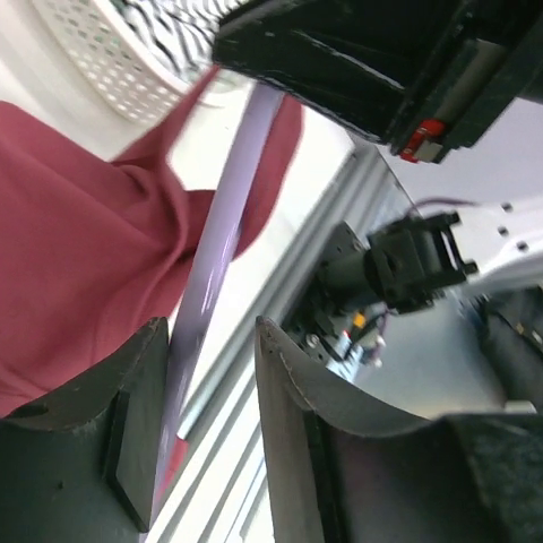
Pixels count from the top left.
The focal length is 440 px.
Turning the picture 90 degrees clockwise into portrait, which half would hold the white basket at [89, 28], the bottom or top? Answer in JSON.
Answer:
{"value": "top"}
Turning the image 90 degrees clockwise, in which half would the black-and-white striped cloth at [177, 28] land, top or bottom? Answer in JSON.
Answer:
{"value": "top"}
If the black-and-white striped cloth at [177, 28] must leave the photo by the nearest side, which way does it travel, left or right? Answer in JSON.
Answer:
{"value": "left"}
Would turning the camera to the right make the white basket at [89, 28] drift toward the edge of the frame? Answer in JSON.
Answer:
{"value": "yes"}
